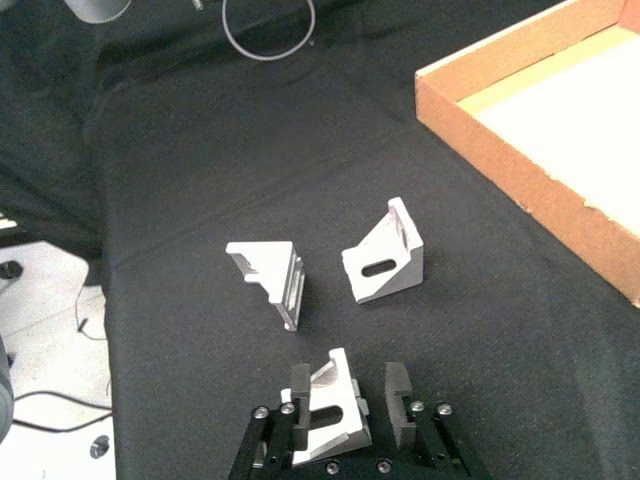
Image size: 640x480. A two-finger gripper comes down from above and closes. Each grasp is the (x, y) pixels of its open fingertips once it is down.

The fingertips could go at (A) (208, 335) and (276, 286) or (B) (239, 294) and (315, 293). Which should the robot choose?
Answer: B

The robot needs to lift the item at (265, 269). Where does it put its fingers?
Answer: [[254, 304], [321, 260]]

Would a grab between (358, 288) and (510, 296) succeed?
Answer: No

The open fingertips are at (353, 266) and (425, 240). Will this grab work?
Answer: Yes

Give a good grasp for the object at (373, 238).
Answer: [[376, 216], [411, 305]]

